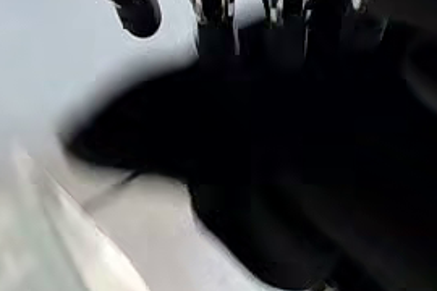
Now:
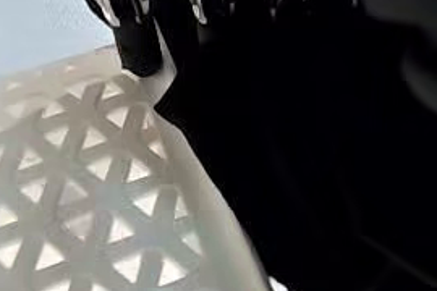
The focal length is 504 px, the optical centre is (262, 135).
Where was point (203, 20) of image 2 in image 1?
on the gripper
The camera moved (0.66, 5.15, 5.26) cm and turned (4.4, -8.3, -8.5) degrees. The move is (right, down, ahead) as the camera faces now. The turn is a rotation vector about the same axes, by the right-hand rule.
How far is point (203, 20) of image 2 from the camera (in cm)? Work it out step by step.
In image 1: it moves with the camera, so can't triangulate
Depth by eye ≈ 14.0 cm
